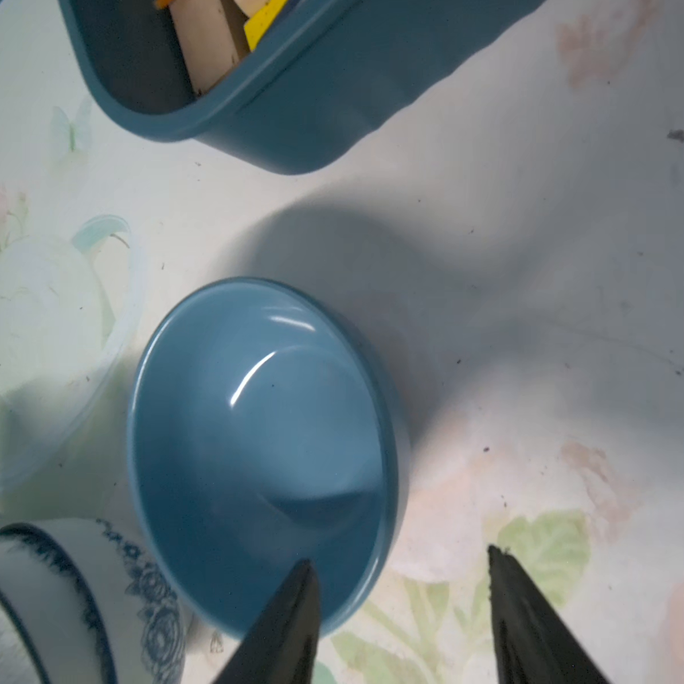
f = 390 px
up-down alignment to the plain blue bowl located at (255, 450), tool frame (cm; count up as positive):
-3.1
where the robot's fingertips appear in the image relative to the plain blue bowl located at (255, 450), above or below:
below
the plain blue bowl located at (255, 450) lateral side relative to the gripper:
left
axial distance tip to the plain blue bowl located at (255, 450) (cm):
7.7
